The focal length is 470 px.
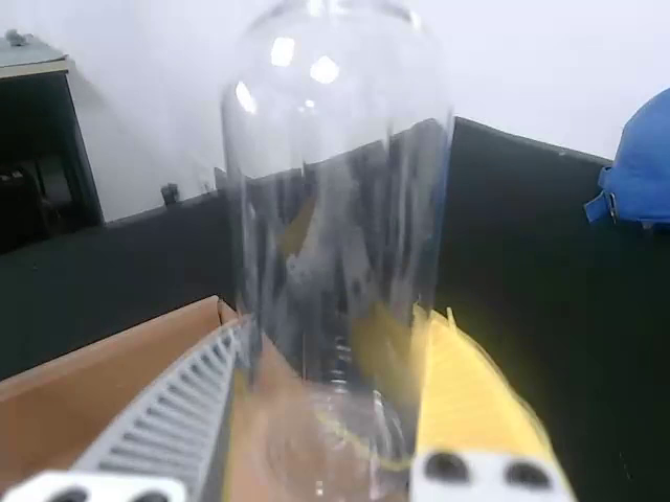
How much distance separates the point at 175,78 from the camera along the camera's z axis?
1.581m

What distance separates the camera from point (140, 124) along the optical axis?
1797 millimetres

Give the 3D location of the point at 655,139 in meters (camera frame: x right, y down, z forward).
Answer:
(0.307, -0.097, 0.439)

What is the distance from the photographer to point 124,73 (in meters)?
1.707

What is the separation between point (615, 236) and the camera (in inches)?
18.85

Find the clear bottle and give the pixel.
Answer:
(335, 230)

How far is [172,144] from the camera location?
180.3cm

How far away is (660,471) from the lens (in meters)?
0.245

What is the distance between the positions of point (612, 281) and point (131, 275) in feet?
1.343

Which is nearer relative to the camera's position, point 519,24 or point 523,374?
point 523,374

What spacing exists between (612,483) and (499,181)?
43.7 cm

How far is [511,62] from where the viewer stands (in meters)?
0.638

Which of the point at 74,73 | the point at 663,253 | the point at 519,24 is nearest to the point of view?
the point at 663,253

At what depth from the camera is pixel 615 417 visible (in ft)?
0.908

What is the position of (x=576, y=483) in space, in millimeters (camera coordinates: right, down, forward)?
(127, 120, 239)

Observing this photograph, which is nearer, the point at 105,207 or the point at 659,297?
the point at 659,297

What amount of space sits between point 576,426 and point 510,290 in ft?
0.460

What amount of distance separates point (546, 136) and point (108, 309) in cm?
56.6
